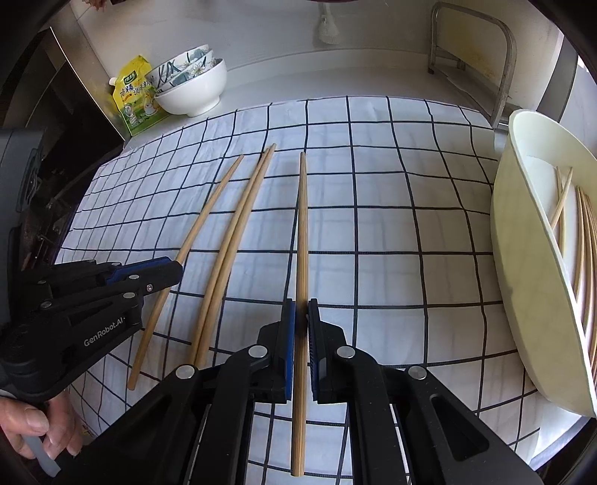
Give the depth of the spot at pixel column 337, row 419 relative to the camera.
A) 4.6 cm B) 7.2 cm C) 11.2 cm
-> C
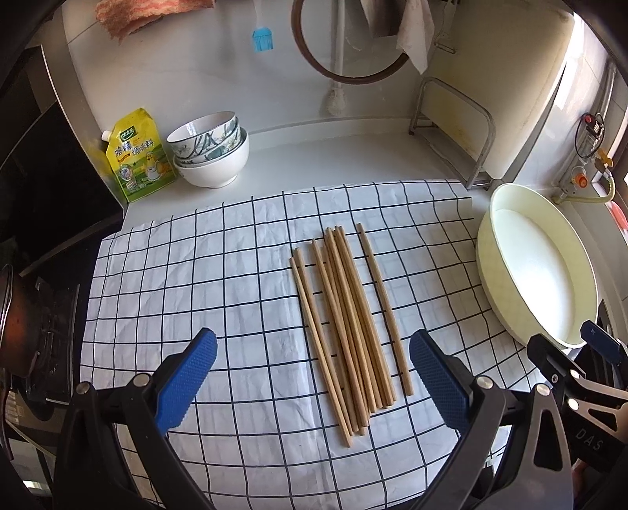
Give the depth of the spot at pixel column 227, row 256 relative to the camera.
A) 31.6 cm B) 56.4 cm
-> A
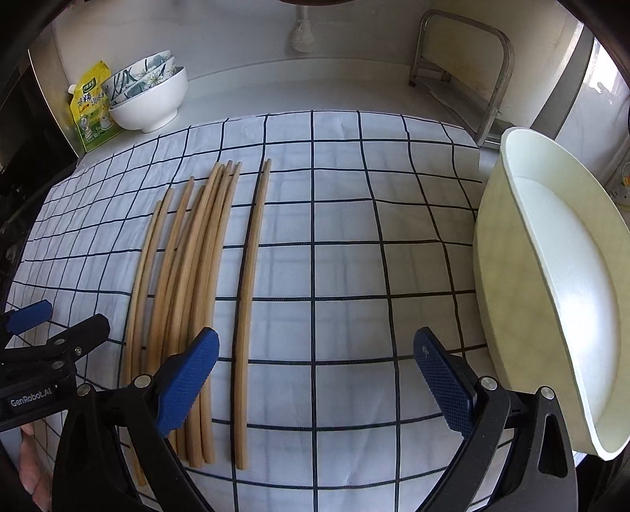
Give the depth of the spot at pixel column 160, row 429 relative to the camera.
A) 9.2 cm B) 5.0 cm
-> B
